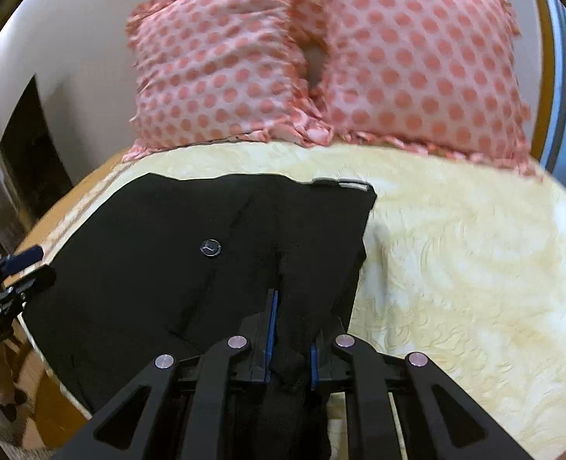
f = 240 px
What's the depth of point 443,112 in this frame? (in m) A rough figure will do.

~0.28 metres

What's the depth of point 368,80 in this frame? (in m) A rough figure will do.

~0.32 metres

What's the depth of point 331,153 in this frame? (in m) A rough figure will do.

~0.34 metres

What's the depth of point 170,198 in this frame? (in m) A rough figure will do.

~0.24 metres

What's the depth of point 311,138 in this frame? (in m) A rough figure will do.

~0.37 metres

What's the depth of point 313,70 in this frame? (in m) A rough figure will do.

~0.43 metres

